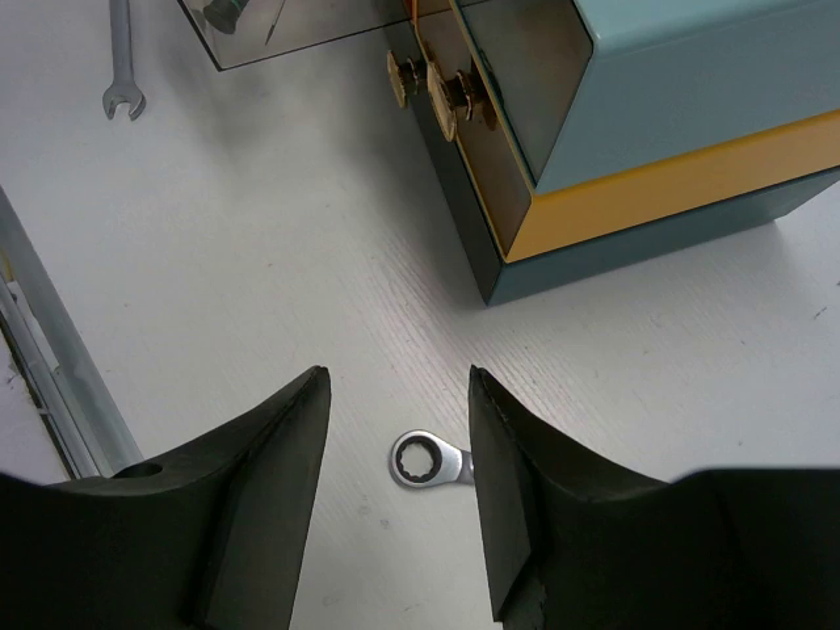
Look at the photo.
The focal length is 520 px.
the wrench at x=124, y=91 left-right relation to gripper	left
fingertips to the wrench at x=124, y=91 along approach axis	12 inches
